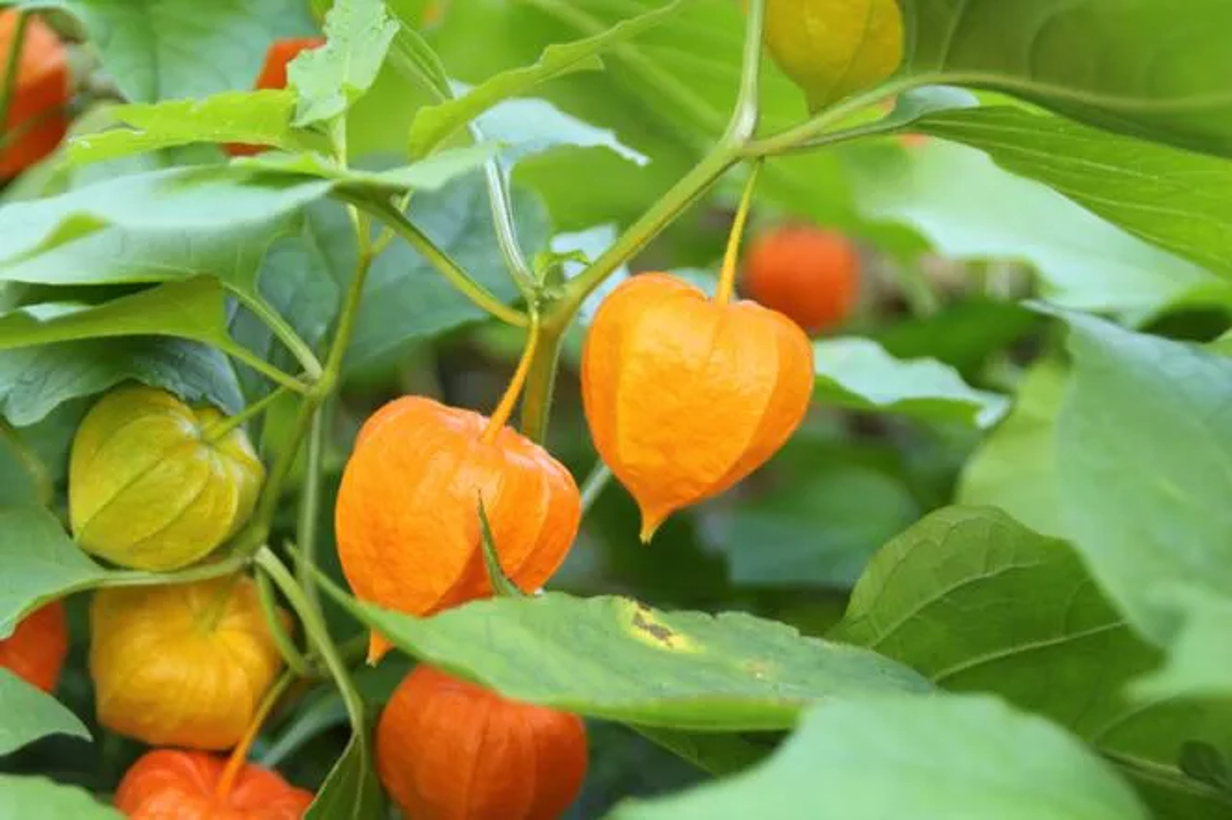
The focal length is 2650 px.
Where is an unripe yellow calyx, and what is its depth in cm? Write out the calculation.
Location: (158, 481)
Edges: (69, 472), (258, 488)
Size in the image = √((258 − 69)² + (488 − 472)²) = 190 px
Physical size ≈ 4.1 cm
Depth = focal length × physical size / size in the image = 2650 × 4.1 / 190 = 57.2 cm
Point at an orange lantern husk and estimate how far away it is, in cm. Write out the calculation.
Location: (442, 509)
Edges: (334, 522), (576, 492)
Size in the image = √((576 − 334)² + (522 − 492)²) = 244 px
Physical size ≈ 4.8 cm
Depth = focal length × physical size / size in the image = 2650 × 4.8 / 244 = 52.1 cm
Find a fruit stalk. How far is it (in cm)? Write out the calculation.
Location: (735, 240)
Edges: (720, 301), (756, 162)
Size in the image = √((756 − 720)² + (301 − 162)²) = 144 px
Physical size ≈ 2.9 cm
Depth = focal length × physical size / size in the image = 2650 × 2.9 / 144 = 53.4 cm
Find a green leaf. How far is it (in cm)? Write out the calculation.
Location: (641, 663)
Edges: (340, 602), (919, 691)
Size in the image = √((919 − 340)² + (691 − 602)²) = 586 px
Physical size ≈ 10.5 cm
Depth = focal length × physical size / size in the image = 2650 × 10.5 / 586 = 47.5 cm
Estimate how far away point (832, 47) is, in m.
0.564
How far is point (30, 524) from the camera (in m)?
0.580
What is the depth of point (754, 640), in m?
0.510
